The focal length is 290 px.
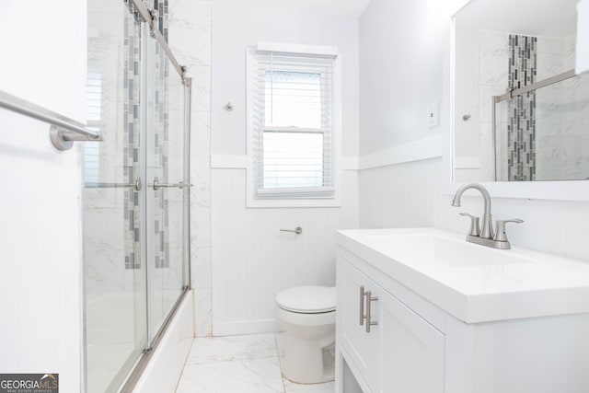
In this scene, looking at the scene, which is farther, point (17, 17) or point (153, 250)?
point (153, 250)

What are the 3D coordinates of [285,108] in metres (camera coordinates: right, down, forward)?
(-0.06, -0.65, 2.16)

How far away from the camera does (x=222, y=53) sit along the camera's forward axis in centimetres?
208

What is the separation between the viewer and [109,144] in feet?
3.38

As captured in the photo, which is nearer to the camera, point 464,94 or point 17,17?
point 17,17

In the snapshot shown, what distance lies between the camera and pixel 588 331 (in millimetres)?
571

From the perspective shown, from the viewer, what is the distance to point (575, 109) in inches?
30.9

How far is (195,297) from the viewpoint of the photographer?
2078 mm

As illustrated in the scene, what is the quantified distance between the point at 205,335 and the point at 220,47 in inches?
80.7

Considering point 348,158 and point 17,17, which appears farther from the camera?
point 348,158

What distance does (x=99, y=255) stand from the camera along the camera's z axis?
939 mm

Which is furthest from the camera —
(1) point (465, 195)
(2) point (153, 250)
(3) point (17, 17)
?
(2) point (153, 250)

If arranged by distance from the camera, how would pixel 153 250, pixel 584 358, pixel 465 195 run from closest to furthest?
pixel 584 358
pixel 465 195
pixel 153 250

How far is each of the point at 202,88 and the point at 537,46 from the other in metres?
1.84

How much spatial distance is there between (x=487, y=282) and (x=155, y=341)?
1.37m

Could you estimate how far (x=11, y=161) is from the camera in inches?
18.8

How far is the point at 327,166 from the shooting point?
2.22 metres

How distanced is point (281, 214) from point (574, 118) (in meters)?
1.66

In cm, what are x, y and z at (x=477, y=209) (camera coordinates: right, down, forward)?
(71, 5, 113)

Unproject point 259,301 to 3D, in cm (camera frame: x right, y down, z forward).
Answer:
(-25, 77, 215)

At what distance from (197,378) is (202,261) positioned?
725 mm

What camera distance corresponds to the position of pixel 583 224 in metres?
0.76

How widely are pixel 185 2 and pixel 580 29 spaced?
2164 mm
